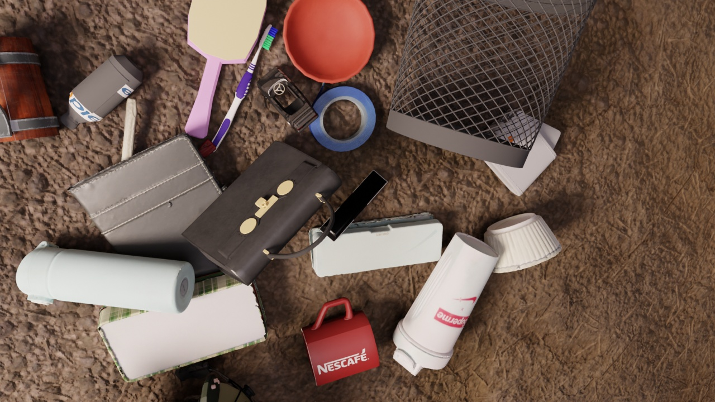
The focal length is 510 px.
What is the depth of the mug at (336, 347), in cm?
76.6
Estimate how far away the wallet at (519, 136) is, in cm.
79.2
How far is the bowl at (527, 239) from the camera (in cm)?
79.2
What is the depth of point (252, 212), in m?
0.580
